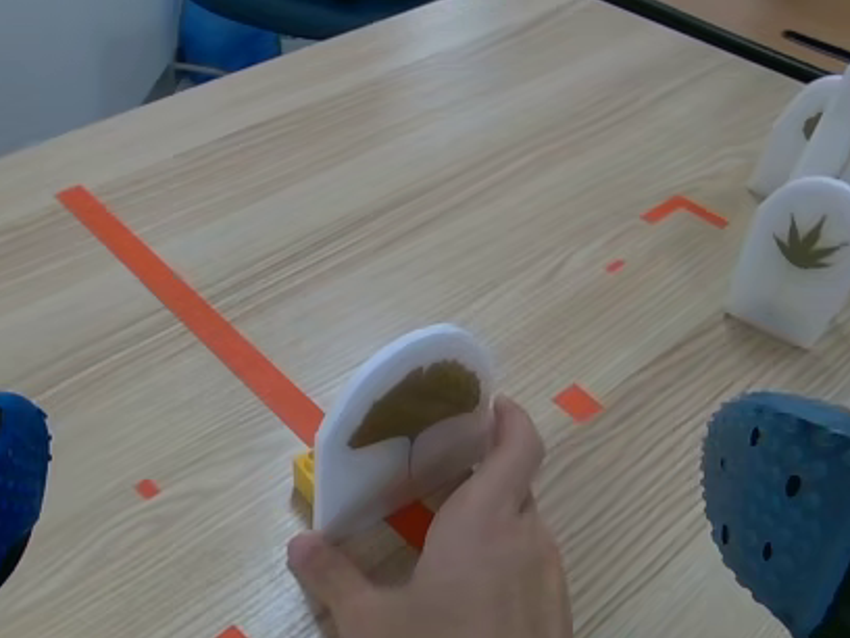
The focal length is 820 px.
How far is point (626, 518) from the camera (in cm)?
37.2
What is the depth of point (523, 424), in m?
0.333
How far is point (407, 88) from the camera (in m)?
0.633
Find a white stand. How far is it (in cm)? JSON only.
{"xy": [803, 259], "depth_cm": 42.4}
